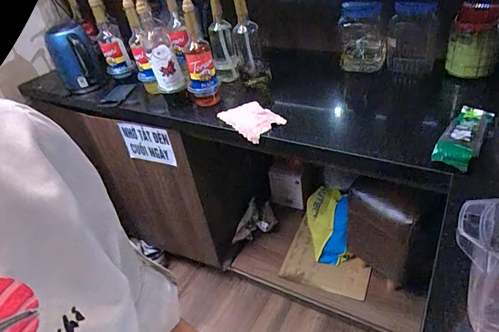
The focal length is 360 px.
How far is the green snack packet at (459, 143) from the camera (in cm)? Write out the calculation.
Edges: (474, 108), (449, 166)
True span ≈ 14.3 cm
Span in the image = √((474 - 449)² + (166 - 108)²) = 63 px
Depth = focal length · true span / span in the image = 360 · 14.3 / 63 = 81.7 cm
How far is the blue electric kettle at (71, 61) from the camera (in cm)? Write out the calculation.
Edges: (60, 24), (88, 92)
True span ≈ 25.2 cm
Span in the image = √((88 - 60)² + (92 - 24)²) = 74 px
Depth = focal length · true span / span in the image = 360 · 25.2 / 74 = 122.6 cm
